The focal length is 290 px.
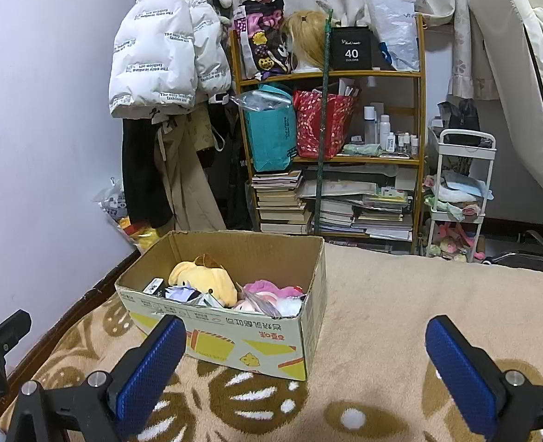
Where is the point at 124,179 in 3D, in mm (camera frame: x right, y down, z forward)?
(-596, -169, 1040)

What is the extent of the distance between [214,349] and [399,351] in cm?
22.6

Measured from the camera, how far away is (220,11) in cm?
99.8

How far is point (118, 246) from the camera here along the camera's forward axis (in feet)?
4.075

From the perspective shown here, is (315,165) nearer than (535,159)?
No

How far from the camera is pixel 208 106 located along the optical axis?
1.120 meters

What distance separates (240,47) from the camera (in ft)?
3.042

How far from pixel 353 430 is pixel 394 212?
974 mm

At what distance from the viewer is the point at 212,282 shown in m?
0.389

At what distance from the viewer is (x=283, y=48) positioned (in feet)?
3.176

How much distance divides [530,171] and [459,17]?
638mm

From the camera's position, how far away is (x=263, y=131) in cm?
100.3

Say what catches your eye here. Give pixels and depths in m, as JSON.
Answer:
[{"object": "yellow plush", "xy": [205, 282], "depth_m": 0.389}, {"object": "white cart", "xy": [460, 191], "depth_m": 0.796}]

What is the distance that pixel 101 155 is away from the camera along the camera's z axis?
43.02 inches

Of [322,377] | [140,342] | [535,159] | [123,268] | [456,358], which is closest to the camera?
[456,358]

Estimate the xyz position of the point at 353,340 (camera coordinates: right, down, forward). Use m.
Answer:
(0.103, 0.153, 0.333)

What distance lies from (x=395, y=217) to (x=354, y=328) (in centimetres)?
83.8

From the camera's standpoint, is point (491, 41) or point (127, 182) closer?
point (491, 41)
